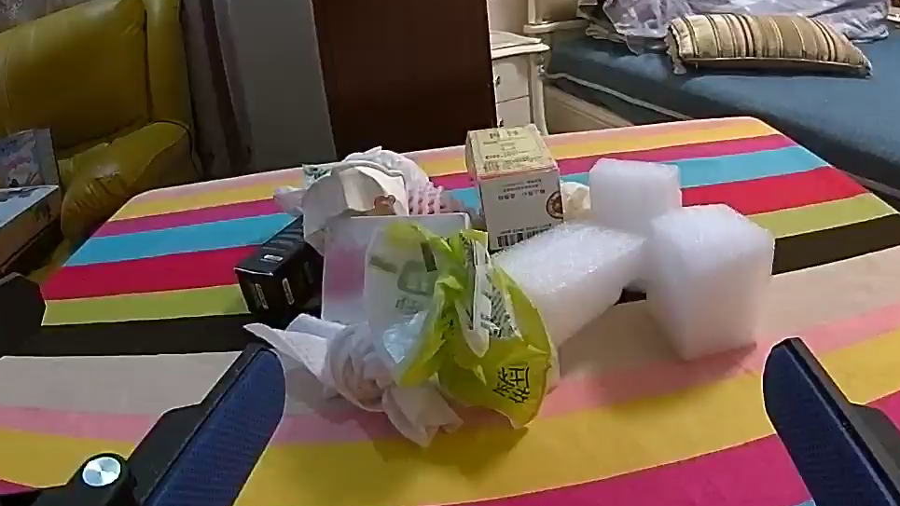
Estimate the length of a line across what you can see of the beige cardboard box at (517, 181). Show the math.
True size ≈ 5.1 cm
Edges: (479, 192), (558, 170)
Size in the image = sqrt((558 - 479)^2 + (192 - 170)^2) = 82 px
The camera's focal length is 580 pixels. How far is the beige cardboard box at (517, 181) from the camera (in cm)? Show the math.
Distance = focal length * true size / size in the image = 580 * 5.1 / 82 = 36.1 cm
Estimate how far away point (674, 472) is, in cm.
23.8
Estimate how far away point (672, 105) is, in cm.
151.1
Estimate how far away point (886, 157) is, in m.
0.927
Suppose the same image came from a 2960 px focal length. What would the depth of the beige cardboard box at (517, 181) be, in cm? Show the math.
Distance = focal length * true size / size in the image = 2960 * 5.1 / 82 = 184.1 cm
